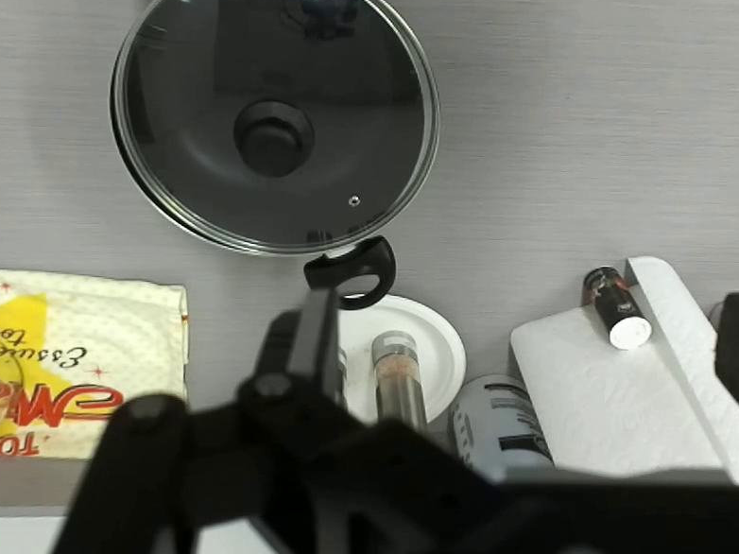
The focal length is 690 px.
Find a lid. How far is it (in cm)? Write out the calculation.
Pixel: (274, 91)
Edge pixels: (151, 4), (398, 210)
Apparent span = √((398 − 151)² + (210 − 4)²) = 322 px
Real span ≈ 24.0 cm
Distance from the camera = focal length × real span / apparent span = 690 × 24.0 / 322 = 51.4 cm
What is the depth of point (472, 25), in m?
0.611
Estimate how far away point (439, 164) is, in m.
0.682
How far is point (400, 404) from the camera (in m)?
0.707
